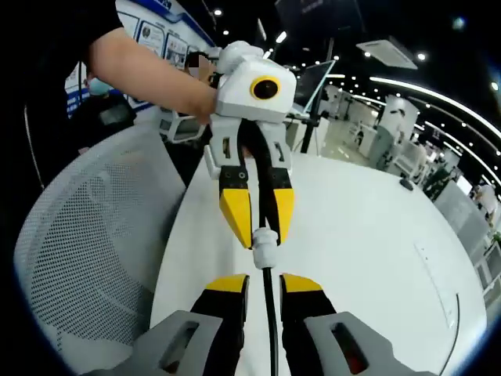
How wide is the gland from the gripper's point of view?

19 mm.

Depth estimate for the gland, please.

120 mm.

